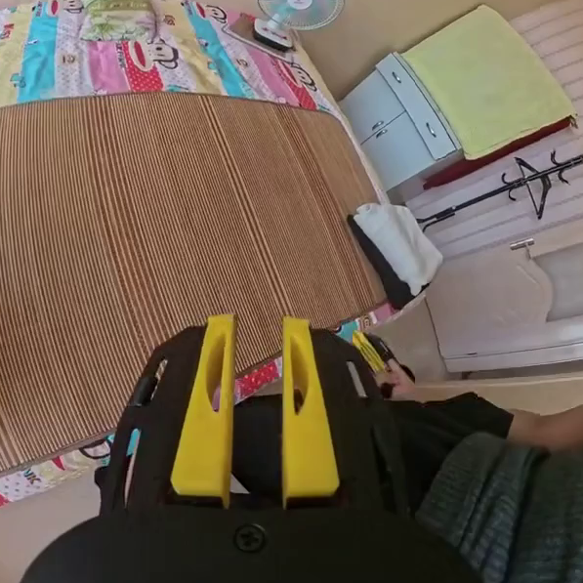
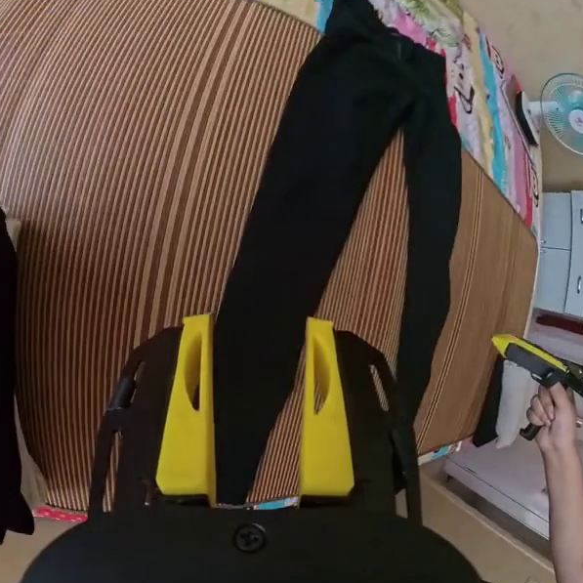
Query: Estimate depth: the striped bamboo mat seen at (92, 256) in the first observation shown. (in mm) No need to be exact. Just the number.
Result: 402
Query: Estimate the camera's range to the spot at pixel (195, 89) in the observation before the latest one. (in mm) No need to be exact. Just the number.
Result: 631
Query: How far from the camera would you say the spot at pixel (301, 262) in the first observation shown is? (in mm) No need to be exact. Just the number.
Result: 667
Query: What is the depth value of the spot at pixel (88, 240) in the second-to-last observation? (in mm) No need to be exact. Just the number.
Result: 403
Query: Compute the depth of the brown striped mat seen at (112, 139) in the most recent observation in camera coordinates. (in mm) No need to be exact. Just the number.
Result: 242
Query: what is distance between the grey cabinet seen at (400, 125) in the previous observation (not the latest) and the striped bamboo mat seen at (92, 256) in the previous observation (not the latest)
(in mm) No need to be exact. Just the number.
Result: 1911
